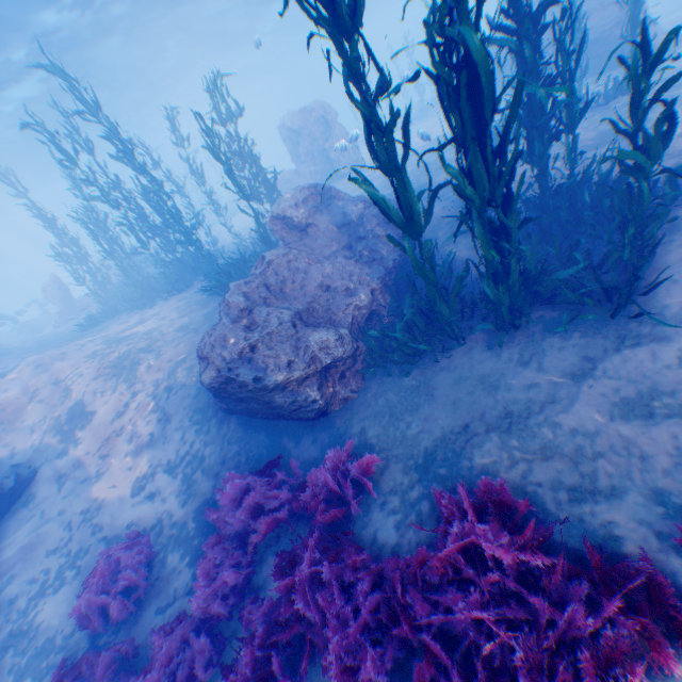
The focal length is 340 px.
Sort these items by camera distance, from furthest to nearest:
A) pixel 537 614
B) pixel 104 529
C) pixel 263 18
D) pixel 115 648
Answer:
pixel 263 18 → pixel 104 529 → pixel 115 648 → pixel 537 614

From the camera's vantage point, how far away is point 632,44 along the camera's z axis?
3.72m

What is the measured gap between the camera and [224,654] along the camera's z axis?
4.70 m

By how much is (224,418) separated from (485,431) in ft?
18.3

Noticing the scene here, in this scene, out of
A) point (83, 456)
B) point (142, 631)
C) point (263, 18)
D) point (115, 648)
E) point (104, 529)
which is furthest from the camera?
point (263, 18)

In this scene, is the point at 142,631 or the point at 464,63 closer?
the point at 464,63

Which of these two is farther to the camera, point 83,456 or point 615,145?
point 83,456

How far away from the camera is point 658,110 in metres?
7.69

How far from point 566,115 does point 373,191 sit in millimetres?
3725

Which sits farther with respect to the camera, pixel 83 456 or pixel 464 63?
pixel 83 456

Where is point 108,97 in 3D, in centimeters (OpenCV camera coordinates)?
(-1994, -2085, 2920)

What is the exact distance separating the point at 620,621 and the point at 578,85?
12.1 m

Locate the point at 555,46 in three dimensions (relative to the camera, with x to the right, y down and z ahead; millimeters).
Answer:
(3235, -4438, 5137)

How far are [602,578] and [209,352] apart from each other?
6.36 m

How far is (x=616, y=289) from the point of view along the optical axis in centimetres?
473

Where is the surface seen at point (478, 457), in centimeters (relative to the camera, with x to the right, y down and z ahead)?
(182, 154, 449)

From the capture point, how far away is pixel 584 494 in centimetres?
360

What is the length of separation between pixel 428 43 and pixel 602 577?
217 inches

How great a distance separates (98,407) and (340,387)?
698cm

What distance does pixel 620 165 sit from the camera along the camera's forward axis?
14.9 feet

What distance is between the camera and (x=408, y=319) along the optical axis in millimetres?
6621

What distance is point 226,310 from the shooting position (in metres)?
7.00

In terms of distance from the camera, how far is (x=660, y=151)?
4.17 m
